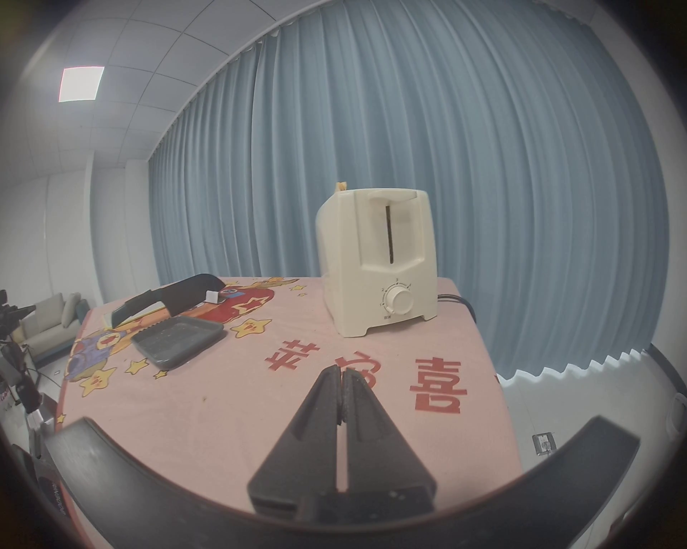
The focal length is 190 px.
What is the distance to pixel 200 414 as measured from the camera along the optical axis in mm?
98

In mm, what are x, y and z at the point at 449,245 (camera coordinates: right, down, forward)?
(516, -141, 825)

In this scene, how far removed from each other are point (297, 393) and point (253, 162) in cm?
141.2

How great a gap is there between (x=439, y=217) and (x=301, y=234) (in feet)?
2.609

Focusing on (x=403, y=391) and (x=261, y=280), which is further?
(x=261, y=280)

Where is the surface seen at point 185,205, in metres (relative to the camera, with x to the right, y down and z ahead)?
(-1.763, -0.772, 1.608)

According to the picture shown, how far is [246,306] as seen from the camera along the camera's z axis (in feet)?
1.122

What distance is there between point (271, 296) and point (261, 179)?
1.070 m

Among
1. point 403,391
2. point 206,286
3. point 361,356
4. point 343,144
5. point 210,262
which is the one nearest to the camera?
point 403,391

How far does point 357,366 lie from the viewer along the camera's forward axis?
0.511 ft

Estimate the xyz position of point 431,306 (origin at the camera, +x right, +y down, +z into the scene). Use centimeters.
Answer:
(11.1, 4.1, 21.9)

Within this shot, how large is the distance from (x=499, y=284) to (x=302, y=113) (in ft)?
4.721

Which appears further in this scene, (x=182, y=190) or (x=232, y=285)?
(x=182, y=190)

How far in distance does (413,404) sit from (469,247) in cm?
88.5

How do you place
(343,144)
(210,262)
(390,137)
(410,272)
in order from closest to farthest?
(410,272) < (390,137) < (343,144) < (210,262)

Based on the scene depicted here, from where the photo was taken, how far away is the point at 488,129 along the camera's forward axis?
57.5 cm

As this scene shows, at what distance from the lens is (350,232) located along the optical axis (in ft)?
0.609

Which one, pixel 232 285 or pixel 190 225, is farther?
pixel 190 225

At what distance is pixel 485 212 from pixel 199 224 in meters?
2.270

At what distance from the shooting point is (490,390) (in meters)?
0.101

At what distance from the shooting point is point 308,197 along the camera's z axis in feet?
3.317

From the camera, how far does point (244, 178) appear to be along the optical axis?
114.1 centimetres

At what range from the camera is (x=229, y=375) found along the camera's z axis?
14.8cm
